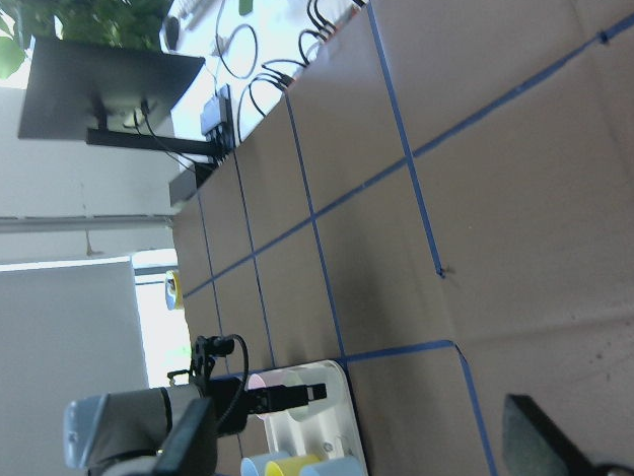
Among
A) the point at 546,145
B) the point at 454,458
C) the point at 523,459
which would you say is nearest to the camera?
the point at 523,459

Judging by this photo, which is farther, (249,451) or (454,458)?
(249,451)

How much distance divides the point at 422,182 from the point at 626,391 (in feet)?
1.02

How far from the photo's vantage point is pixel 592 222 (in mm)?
434

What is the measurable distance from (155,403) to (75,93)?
73.8cm

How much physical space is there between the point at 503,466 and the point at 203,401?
49.8 cm

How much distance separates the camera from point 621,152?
1.350 feet

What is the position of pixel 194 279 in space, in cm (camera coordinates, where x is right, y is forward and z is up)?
(-33.4, 129.0, -11.3)

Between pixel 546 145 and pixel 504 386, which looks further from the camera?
pixel 504 386

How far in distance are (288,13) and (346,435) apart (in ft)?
2.66

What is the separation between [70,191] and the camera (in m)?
2.42

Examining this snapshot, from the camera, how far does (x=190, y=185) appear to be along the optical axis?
1.29 meters

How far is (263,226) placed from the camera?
95.4cm

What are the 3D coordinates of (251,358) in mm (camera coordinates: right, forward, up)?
(-144, 1033, -264)

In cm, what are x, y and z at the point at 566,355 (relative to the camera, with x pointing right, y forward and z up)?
(24.5, 46.0, -11.6)

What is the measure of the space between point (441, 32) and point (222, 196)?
2.217 ft

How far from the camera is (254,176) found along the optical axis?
97.5 cm

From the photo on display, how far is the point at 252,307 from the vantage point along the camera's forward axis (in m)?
1.02

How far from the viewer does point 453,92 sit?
55.6 centimetres

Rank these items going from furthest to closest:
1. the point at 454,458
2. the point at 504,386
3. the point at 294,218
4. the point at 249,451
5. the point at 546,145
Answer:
the point at 249,451, the point at 294,218, the point at 454,458, the point at 504,386, the point at 546,145

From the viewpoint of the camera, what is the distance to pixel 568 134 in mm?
448

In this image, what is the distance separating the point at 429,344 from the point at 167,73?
77.5 cm

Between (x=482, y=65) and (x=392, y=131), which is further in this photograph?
(x=392, y=131)
